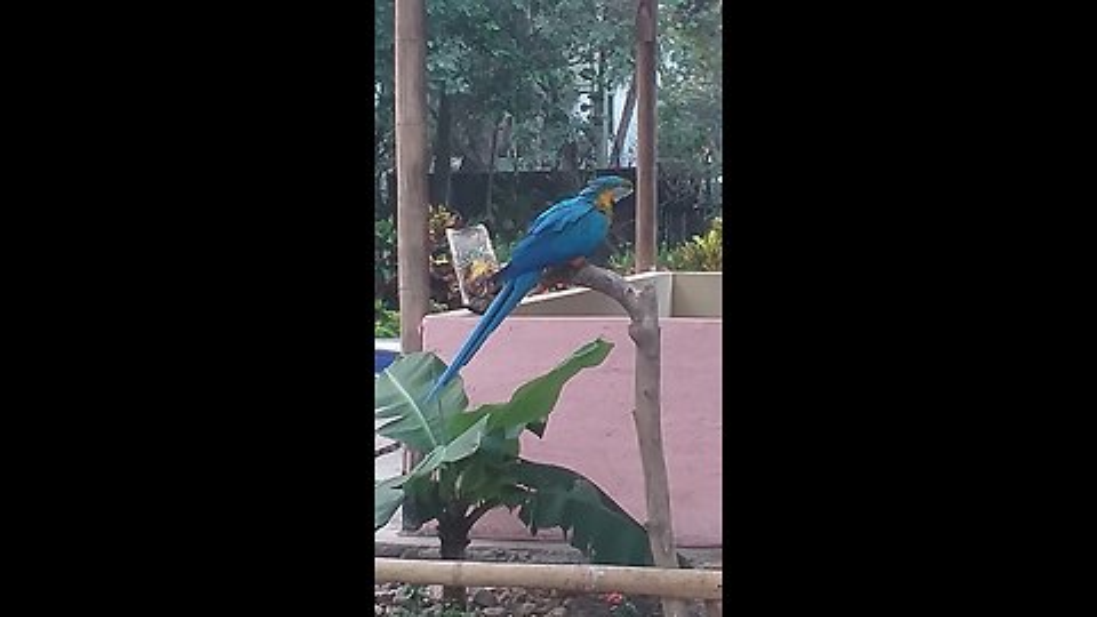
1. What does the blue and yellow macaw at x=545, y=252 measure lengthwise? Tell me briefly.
0.79 metres.
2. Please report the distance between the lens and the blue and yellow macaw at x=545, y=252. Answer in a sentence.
It's about 4.95 metres away.
